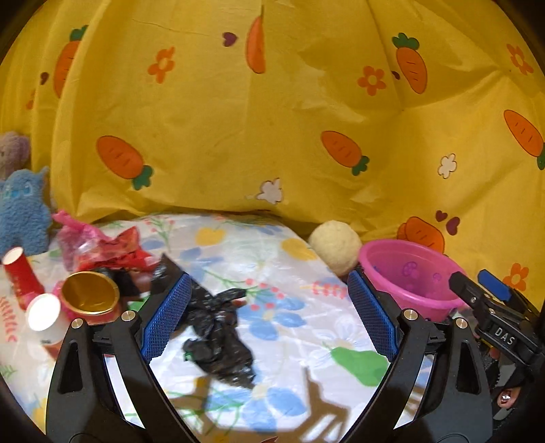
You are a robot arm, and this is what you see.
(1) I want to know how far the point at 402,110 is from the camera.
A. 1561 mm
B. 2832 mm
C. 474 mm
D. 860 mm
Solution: C. 474 mm
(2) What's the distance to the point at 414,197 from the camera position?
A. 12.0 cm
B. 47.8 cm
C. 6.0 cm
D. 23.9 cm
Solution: B. 47.8 cm
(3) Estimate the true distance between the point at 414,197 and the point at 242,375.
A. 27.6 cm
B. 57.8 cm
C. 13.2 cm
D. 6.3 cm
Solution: B. 57.8 cm
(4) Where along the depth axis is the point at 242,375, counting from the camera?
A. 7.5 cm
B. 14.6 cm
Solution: B. 14.6 cm
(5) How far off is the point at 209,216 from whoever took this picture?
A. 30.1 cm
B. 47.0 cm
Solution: B. 47.0 cm
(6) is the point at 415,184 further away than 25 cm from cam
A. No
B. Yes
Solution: B. Yes
